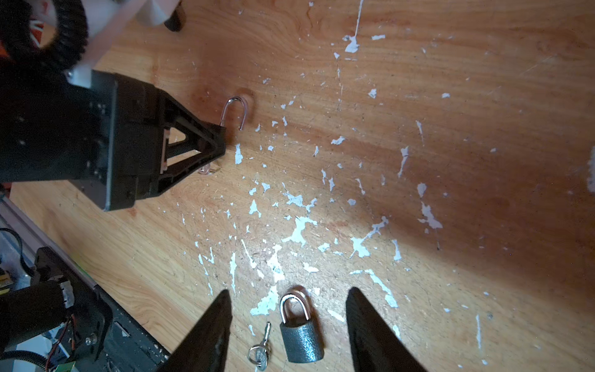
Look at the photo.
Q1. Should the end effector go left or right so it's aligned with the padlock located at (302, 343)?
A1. It's right for the padlock located at (302, 343).

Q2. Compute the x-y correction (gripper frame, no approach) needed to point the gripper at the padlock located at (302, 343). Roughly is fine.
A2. Move 0.01 m to the right and 0.10 m down.

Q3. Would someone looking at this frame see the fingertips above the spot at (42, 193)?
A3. No.

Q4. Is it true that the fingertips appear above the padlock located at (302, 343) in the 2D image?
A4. Yes.

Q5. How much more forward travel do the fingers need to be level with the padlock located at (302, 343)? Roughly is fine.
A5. About 0.04 m.

